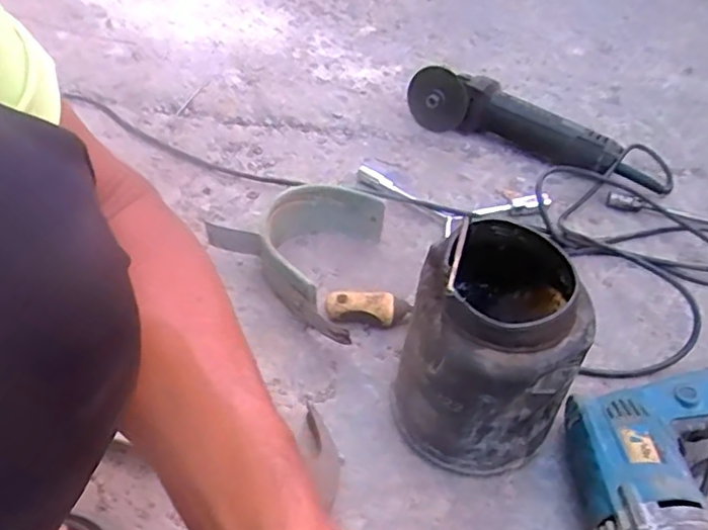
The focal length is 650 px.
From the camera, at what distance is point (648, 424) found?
509 millimetres

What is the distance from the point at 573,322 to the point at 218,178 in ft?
1.697

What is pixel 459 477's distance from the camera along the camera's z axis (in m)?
0.534

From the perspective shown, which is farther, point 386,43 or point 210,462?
point 386,43

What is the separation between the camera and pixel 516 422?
0.495m

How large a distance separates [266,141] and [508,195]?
1.100ft

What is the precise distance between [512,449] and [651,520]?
11.0 centimetres

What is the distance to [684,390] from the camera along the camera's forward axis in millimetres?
549

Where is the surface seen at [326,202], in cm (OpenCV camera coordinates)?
(-3.1, -7.1, 73.6)

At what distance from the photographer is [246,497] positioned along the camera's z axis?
25.7 centimetres

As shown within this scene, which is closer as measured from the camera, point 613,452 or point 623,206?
point 613,452

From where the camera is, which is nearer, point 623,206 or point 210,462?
point 210,462

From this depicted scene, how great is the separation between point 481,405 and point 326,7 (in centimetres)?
103.1

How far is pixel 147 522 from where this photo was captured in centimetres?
49.3

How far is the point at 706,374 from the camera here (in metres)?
0.567

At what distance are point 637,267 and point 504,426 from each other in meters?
0.343

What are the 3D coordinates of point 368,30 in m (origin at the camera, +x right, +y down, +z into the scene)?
(0.026, -0.431, 1.188)

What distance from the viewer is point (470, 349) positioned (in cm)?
44.6

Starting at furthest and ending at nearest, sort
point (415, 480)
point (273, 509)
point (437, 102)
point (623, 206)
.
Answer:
point (437, 102), point (623, 206), point (415, 480), point (273, 509)

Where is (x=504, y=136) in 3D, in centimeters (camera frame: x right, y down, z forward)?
(21.7, -18.5, 92.7)

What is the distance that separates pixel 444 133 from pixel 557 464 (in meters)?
0.531

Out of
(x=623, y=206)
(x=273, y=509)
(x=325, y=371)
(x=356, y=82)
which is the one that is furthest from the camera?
(x=356, y=82)

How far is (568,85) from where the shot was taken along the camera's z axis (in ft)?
3.662
